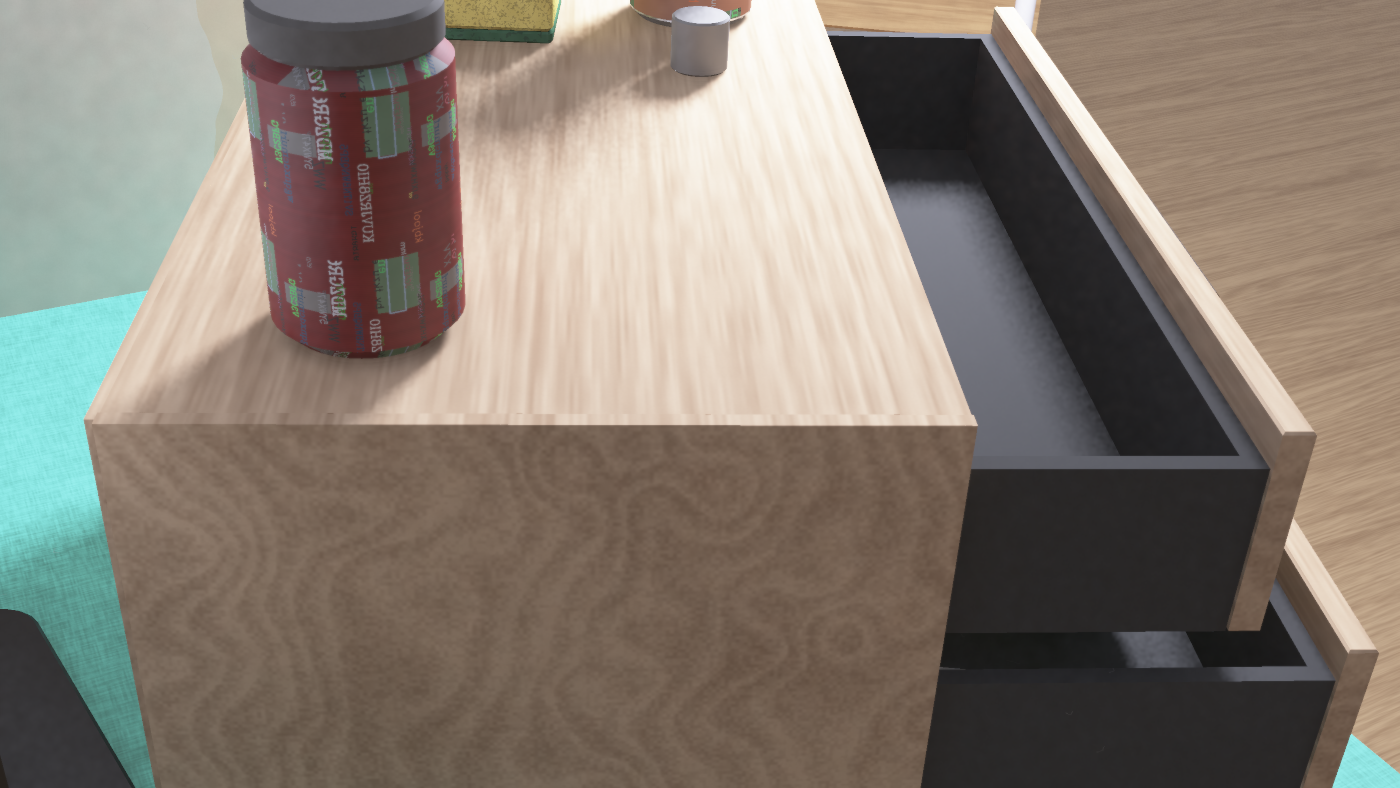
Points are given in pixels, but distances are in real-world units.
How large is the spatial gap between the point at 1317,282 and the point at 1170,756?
8.033 ft

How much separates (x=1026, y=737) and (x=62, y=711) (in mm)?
483

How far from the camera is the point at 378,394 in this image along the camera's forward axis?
1.698 feet

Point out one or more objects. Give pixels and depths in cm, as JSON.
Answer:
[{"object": "jar", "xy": [356, 171], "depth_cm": 49.4}]

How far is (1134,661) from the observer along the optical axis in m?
0.711

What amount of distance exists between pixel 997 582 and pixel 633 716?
0.140 m

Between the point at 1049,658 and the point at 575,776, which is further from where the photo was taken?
the point at 1049,658

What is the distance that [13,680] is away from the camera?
0.810m

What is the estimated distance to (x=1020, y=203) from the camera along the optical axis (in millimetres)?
833

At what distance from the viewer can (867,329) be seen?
568mm

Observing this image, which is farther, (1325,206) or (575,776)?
(1325,206)

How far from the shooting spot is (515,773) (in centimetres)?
58.5

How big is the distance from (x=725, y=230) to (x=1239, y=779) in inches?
11.74

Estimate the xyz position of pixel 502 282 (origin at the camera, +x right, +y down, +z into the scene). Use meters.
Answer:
(-0.073, -0.041, 0.587)

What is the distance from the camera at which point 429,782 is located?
1.919ft

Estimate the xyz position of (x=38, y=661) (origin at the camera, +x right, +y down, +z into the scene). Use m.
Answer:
(-0.344, 0.139, 0.823)

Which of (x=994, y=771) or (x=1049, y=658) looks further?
(x=1049, y=658)

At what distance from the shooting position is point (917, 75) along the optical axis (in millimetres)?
929
